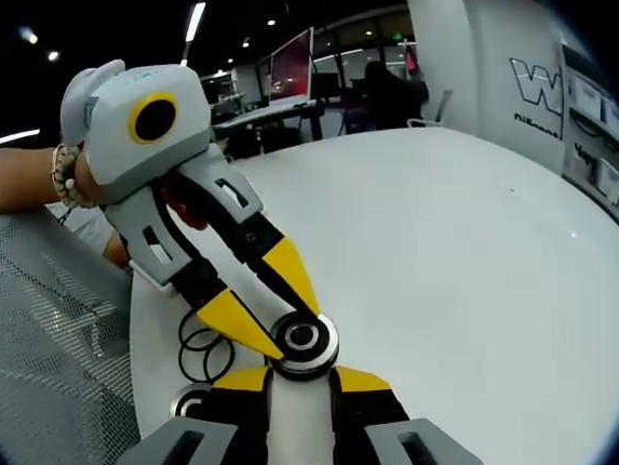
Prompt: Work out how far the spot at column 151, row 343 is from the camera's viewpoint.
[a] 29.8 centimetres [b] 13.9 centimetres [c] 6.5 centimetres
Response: b

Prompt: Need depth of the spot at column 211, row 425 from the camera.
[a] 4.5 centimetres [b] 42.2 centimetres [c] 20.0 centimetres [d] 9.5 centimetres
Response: a

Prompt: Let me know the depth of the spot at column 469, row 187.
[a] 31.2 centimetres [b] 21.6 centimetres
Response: a

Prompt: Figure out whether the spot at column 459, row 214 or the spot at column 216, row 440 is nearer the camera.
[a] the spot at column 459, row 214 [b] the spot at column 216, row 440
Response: b

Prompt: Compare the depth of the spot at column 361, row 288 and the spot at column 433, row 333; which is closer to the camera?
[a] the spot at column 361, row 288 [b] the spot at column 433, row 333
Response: b

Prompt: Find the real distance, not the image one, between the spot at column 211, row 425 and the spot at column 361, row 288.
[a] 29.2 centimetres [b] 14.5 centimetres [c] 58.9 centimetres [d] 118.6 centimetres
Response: b

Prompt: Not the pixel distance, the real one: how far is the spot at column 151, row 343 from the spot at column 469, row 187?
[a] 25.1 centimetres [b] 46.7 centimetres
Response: b

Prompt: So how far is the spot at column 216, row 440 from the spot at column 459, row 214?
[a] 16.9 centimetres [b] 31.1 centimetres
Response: b

